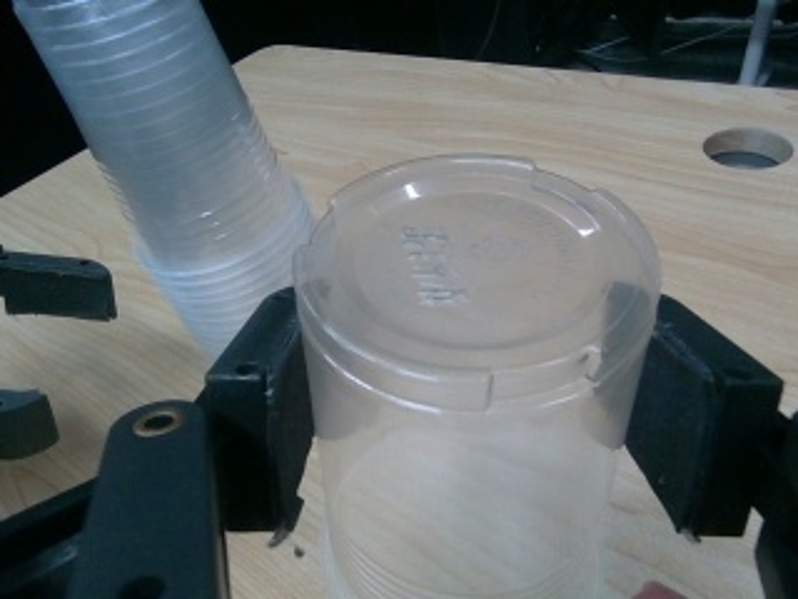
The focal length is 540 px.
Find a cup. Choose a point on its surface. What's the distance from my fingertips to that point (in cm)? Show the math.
Where the fingertips would meet: pixel (453, 340), depth ≈ 11.2 cm
Cup: pixel (480, 270), depth ≈ 8.2 cm
Forward = object depth - fingertip depth = 8.2 - 11.2 = -3.0 cm
Right of the fingertips ≈ 0.2 cm
Down from the fingertips ≈ -1.3 cm
Distance = sqrt(forward^2 + right^2 + down^2) = sqrt((-3.0)^2 + 0.2^2 + (-1.3)^2) = 3.3 cm
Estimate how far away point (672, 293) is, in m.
0.267
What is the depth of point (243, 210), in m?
0.197
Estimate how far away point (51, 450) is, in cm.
26.8
